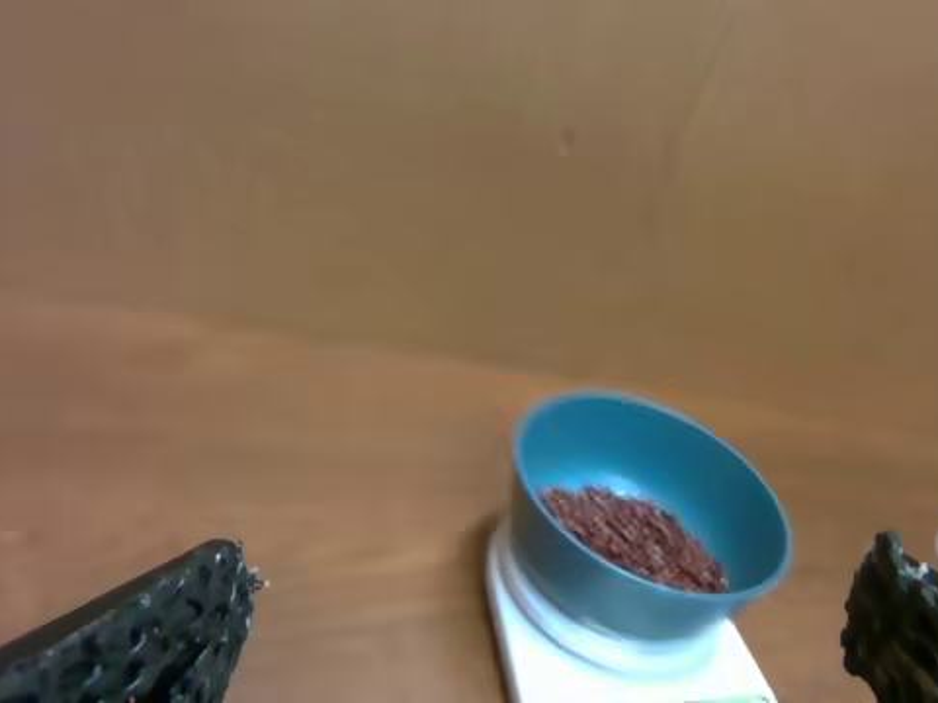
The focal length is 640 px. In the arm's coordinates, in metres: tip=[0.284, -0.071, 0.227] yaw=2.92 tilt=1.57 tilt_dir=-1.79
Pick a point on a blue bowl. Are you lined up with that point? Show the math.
Blue bowl: at (608, 440)
Where the gripper would land if it went straight down: below the picture
Error right in the picture ~ 0.089 m
Error up in the picture ~ 0.302 m
Picture right, in the arm's axes = (cos(yaw), sin(yaw)) = (cos(2.92), sin(2.92)) = (-0.976, 0.220)
Picture up, in the arm's axes = (-sin(yaw), cos(yaw)) = (-0.220, -0.976)
Move = error right * picture right + error up * picture up = 0.089 * (-0.976, 0.220) + 0.302 * (-0.220, -0.976) = (-0.153, -0.275) m
New position = tip + move = (0.284, -0.071) + (-0.153, -0.275) = (0.131, -0.346) m
Distance to move = sqrt((-0.153)**2 + (-0.275)**2) = 0.315 m
Lined up (within 0.02 m)? 0.315 >= 0.02, so no
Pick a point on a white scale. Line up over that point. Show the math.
White scale: at (569, 664)
Where the gripper would land if it went straight down: below the picture
Error right in the picture ~ 0.077 m
Error up in the picture ~ 0.158 m
Picture right, in the arm's axes = (cos(yaw), sin(yaw)) = (cos(2.92), sin(2.92)) = (-0.976, 0.220)
Picture up, in the arm's axes = (-sin(yaw), cos(yaw)) = (-0.220, -0.976)
Move = error right * picture right + error up * picture up = 0.077 * (-0.976, 0.220) + 0.158 * (-0.220, -0.976) = (-0.110, -0.137) m
New position = tip + move = (0.284, -0.071) + (-0.110, -0.137) = (0.174, -0.208) m
Distance to move = sqrt((-0.110)**2 + (-0.137)**2) = 0.176 m
Lined up already (within 0.02 m)? 0.176 >= 0.02, so no
